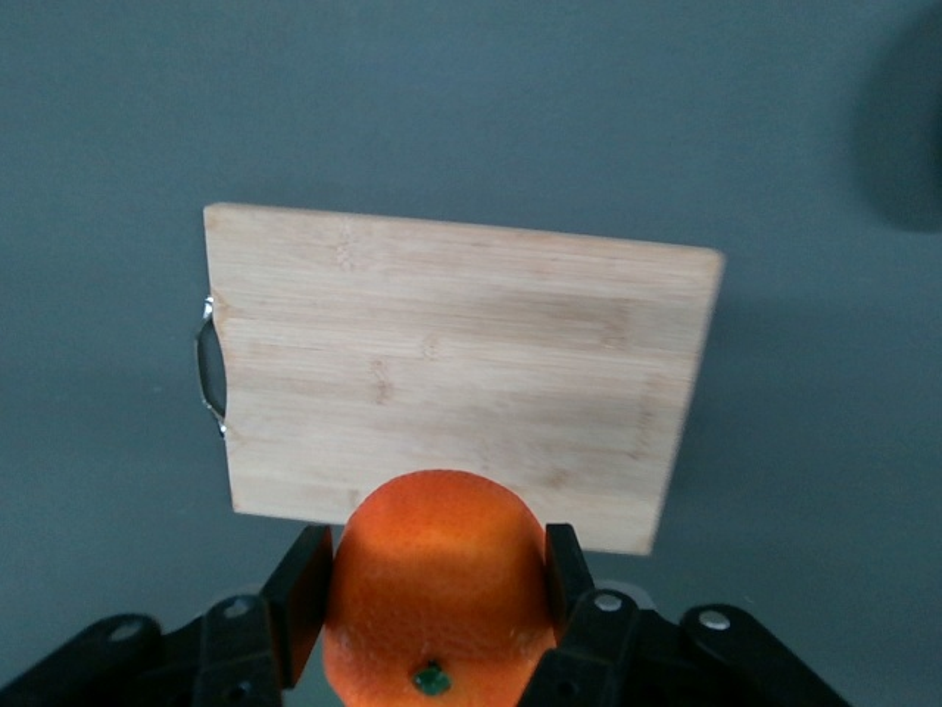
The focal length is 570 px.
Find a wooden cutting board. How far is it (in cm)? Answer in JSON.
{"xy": [527, 360], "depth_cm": 39.1}
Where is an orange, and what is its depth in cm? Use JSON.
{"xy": [439, 619], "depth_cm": 13.8}
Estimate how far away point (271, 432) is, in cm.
42.5
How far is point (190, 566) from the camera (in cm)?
48.9
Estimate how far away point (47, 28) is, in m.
0.34
